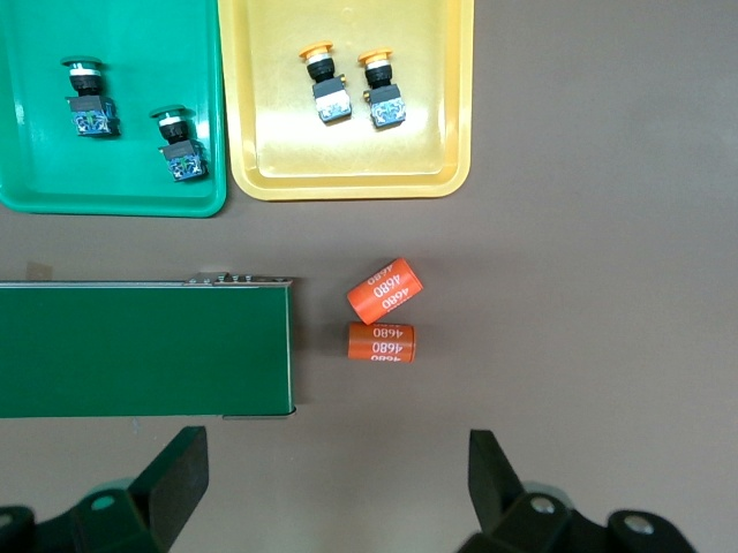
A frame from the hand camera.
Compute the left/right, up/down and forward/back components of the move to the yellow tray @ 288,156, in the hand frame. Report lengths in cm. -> 8.2 cm left, 15.9 cm up and 37.3 cm forward
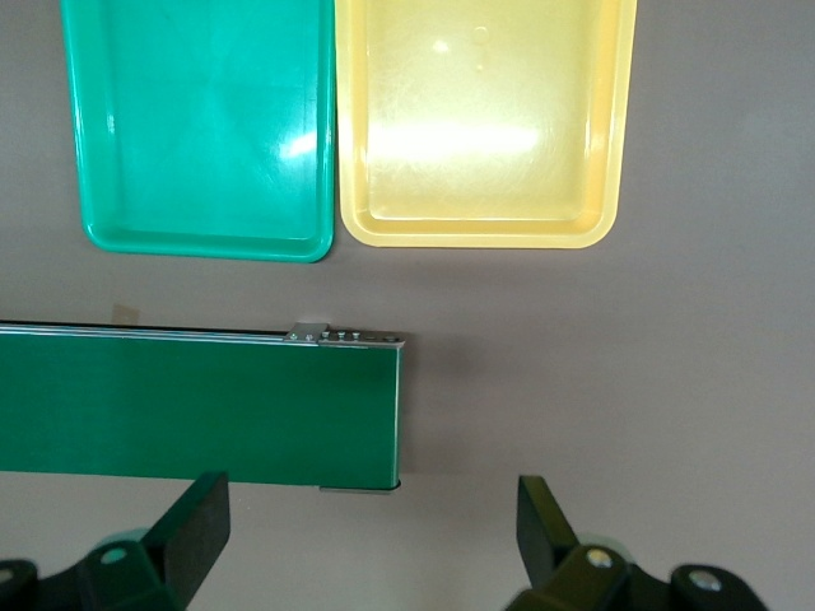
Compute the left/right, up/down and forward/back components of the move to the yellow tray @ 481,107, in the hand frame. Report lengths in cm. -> 8.2 cm right, 21.5 cm up and 33.6 cm forward
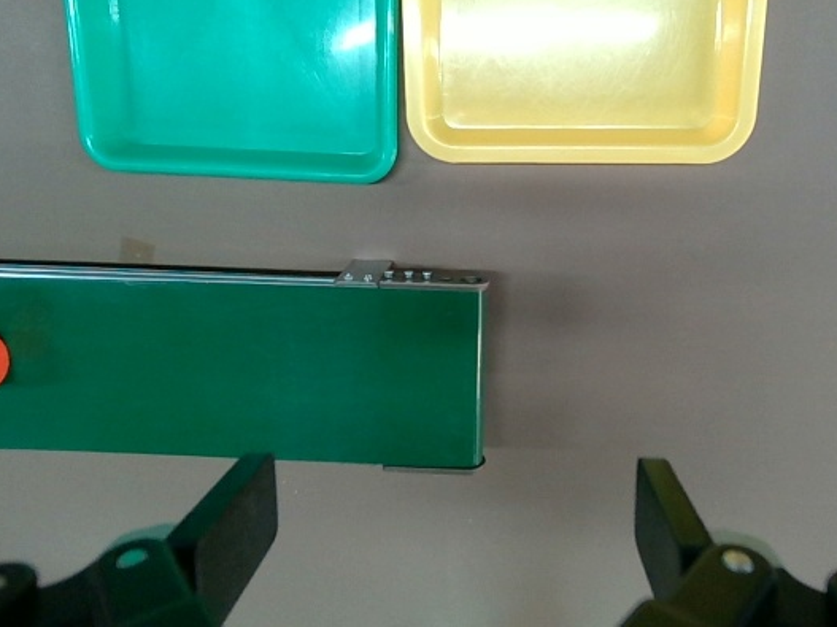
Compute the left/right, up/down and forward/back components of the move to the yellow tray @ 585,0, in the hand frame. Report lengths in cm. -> 7.7 cm right, 21.3 cm up and 33.1 cm forward
